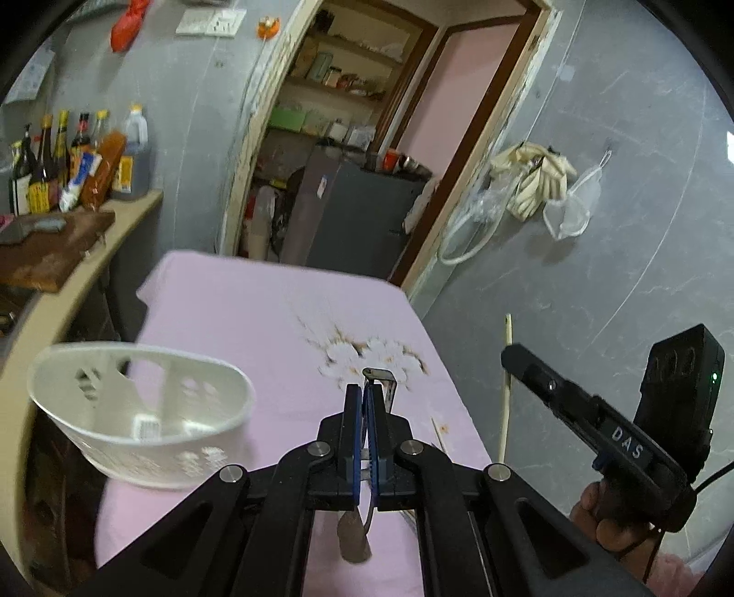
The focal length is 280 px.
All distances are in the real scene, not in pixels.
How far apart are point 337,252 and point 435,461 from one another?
1327 mm

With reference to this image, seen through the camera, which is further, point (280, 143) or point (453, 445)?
point (280, 143)

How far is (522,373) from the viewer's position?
0.147 meters

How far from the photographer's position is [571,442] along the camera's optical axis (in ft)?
1.842

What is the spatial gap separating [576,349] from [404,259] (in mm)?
770

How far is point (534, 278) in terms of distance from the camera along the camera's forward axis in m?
0.747

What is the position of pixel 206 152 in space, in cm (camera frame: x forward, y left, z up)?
(57.0, 41.4, 44.4)

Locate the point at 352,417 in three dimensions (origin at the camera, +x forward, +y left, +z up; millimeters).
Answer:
(98, 4, -35)

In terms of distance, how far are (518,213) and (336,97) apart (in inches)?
64.70

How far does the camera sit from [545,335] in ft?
2.299

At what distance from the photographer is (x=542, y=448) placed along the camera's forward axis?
2.112 ft

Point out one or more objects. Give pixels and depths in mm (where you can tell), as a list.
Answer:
- pink tablecloth (257, 312): 414 mm
- metal utensil (379, 374)

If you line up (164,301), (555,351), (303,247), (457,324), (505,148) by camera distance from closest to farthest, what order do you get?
(164,301)
(555,351)
(505,148)
(457,324)
(303,247)

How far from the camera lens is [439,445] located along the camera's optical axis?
349 mm

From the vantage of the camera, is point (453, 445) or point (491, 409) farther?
point (491, 409)

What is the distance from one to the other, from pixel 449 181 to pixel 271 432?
996 millimetres

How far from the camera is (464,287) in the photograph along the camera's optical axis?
3.355ft

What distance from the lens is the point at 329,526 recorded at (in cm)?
22.4
